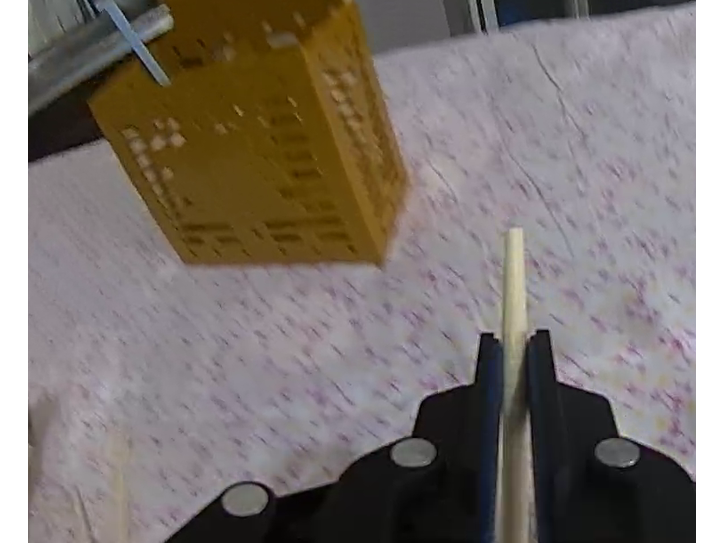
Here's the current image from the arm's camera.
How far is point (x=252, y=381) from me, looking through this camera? 11.2 inches
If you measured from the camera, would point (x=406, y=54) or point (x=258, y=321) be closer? Point (x=258, y=321)
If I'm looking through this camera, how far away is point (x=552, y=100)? 14.1 inches
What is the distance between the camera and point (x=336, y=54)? 10.1 inches
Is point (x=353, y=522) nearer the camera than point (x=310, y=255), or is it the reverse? Point (x=353, y=522)
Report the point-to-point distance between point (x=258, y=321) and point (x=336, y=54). 6.0 inches
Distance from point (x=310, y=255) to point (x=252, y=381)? 3.2 inches
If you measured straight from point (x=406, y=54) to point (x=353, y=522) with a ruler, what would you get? 18.7 inches
